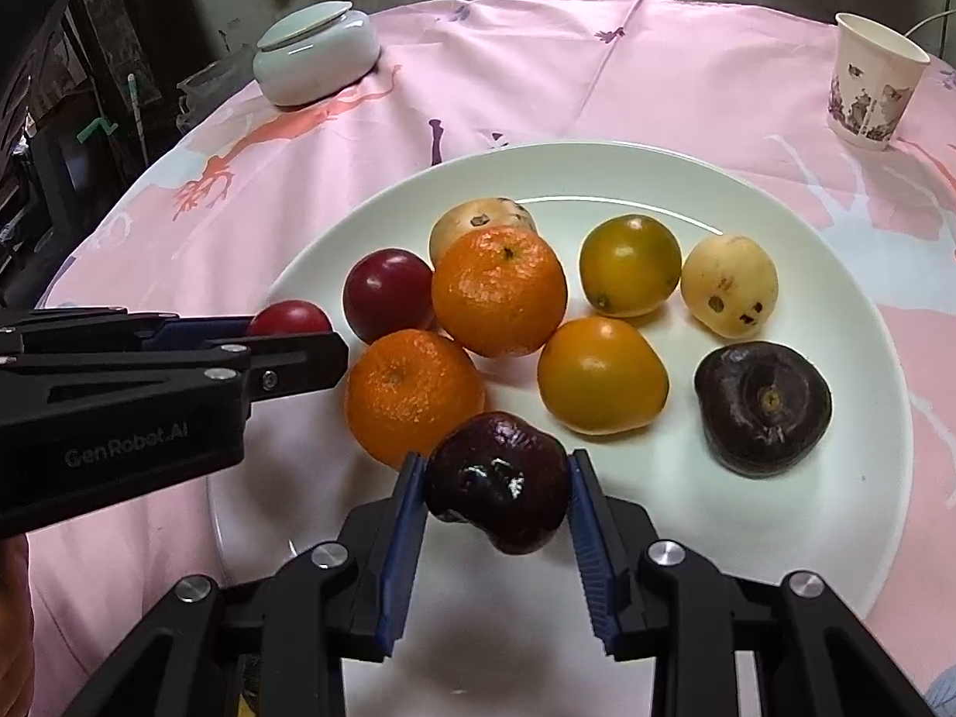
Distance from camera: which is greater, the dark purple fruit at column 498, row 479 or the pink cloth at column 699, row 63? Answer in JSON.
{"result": "pink cloth"}
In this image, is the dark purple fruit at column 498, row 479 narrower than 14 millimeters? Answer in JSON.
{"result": false}
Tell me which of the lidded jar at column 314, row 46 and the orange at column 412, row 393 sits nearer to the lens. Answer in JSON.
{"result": "orange"}
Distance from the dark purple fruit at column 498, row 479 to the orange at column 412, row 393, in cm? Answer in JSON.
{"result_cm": 4.9}
